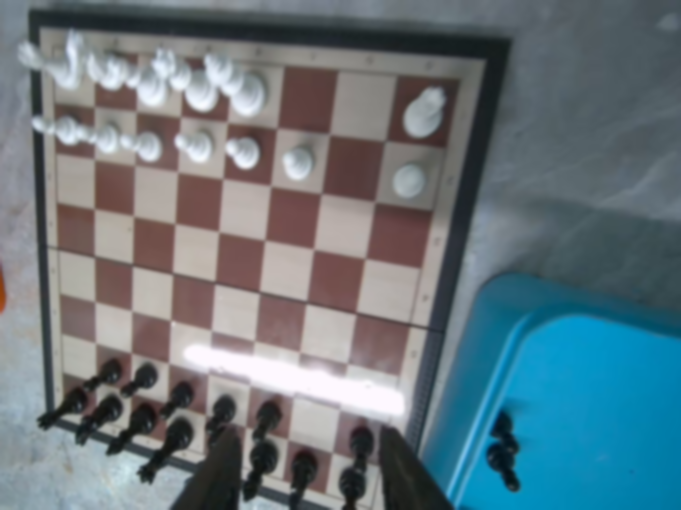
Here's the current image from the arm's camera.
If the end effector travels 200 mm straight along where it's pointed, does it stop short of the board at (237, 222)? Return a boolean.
False

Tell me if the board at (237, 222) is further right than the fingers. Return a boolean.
False

